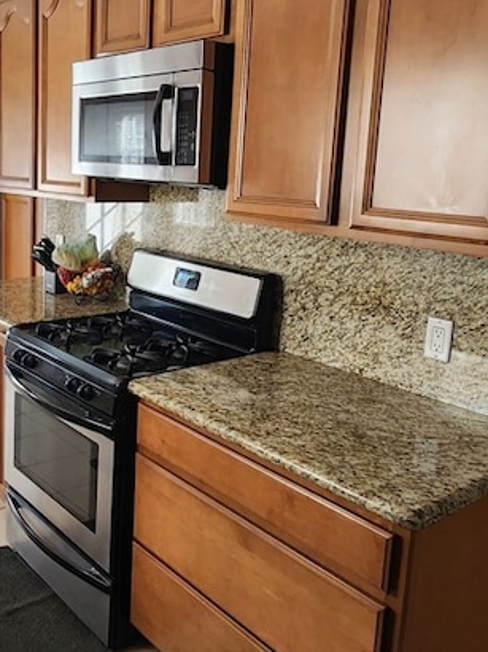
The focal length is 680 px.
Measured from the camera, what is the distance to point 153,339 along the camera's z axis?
2483 millimetres

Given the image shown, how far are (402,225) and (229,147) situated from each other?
68cm

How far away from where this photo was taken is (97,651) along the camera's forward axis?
222 centimetres

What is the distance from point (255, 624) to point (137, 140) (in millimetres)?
1532

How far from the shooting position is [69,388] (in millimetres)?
2164

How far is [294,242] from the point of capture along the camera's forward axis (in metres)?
2.33

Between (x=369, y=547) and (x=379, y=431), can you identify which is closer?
(x=369, y=547)

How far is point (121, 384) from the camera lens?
2.00m

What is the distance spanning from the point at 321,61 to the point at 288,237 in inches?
26.4

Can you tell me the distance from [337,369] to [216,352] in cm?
43

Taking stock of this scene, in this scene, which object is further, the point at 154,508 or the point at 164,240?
the point at 164,240

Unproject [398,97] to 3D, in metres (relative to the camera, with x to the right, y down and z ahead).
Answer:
(0.36, -0.55, 1.66)

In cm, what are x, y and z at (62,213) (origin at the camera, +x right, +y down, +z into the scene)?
(-96, -59, 348)

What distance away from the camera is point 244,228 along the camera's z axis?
251 cm

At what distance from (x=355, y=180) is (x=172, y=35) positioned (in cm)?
93

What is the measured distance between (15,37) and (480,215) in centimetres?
241

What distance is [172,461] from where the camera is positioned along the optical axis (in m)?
1.92

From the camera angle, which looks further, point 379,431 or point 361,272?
point 361,272

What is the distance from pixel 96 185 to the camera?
2700mm

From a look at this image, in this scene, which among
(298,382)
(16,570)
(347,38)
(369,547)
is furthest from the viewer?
(16,570)

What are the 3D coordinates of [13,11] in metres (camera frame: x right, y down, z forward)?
(-1.07, -1.46, 2.99)

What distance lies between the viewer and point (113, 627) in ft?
7.20

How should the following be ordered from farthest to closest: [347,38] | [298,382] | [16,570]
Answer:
[16,570], [298,382], [347,38]
